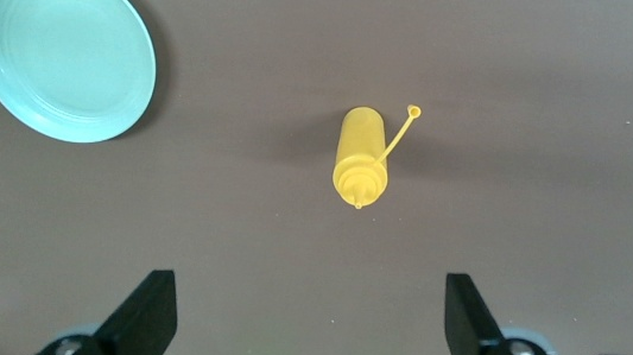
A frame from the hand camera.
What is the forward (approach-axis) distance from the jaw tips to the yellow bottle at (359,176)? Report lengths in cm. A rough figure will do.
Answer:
22 cm
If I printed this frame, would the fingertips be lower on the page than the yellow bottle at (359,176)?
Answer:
yes
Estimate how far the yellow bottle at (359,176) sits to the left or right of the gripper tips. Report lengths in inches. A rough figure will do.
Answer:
right by 1 in
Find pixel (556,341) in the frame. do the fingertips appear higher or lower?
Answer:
higher
